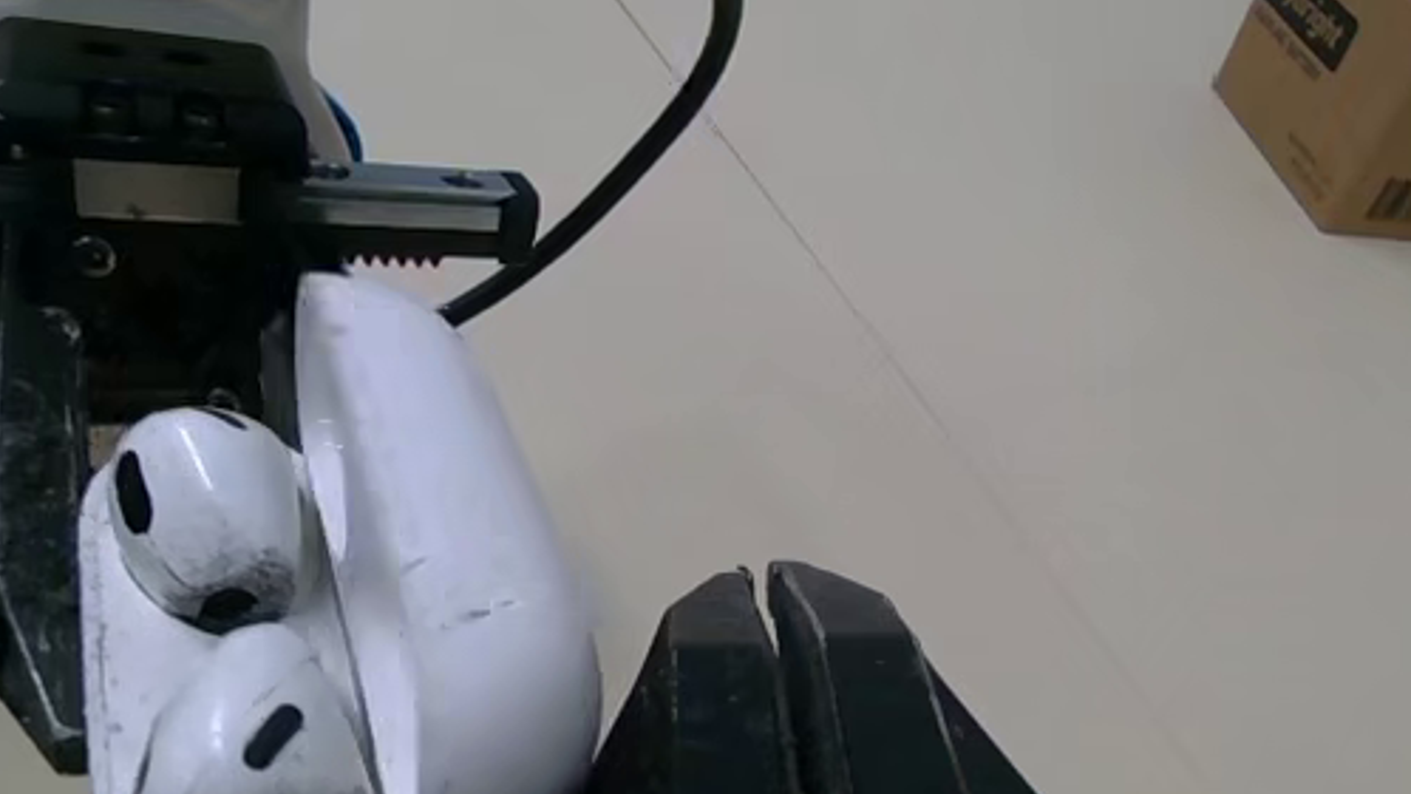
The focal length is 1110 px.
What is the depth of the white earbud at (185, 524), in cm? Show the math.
Real span ~ 1.2 cm
Opposite edges: (121, 542), (299, 494)
Apparent span = sqrt((299 - 121)**2 + (542 - 494)**2) = 184 px
Depth = focal length * real span / apparent span = 1110 * 1.2 / 184 = 7.2 cm
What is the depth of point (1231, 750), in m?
0.29
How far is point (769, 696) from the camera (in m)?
0.07
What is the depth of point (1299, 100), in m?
0.49
